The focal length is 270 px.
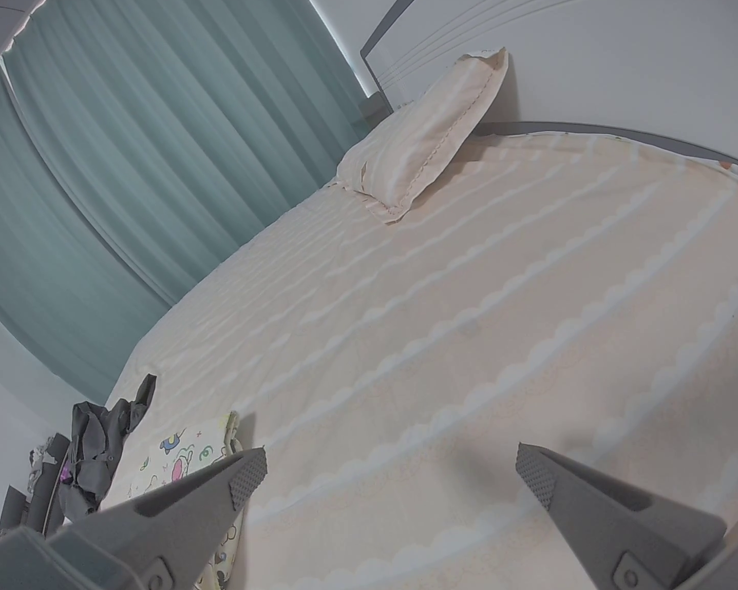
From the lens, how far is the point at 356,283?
380 mm

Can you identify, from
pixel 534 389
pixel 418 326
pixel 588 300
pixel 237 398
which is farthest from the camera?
pixel 237 398

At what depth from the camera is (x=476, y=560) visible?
9.9 centimetres

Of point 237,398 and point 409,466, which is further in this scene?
point 237,398

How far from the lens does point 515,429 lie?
145mm

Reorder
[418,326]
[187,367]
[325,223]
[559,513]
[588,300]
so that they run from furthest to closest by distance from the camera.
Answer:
[325,223] > [187,367] > [418,326] > [588,300] > [559,513]

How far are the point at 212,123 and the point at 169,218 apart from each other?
60.1 cm

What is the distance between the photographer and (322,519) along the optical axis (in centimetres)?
16.1

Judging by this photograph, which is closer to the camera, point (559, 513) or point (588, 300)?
point (559, 513)

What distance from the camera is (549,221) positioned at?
0.887 ft

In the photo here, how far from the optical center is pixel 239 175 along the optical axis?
138.7 cm

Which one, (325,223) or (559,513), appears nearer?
(559,513)

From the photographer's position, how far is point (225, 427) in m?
0.26

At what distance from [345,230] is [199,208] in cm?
131.7

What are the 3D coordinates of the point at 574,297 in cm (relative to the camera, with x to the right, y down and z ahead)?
(17.4, -0.1, 18.8)

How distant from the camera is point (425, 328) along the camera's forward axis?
253mm

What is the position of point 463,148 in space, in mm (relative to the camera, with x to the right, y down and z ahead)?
(219, -352, 570)

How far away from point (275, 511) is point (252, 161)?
1625mm

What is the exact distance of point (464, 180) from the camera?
1.495 ft

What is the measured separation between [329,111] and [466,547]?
1.78 meters

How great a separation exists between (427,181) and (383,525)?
51.2 centimetres

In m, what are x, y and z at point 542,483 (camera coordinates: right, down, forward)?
(0.056, 0.060, 0.063)

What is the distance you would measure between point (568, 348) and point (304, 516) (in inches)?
9.70
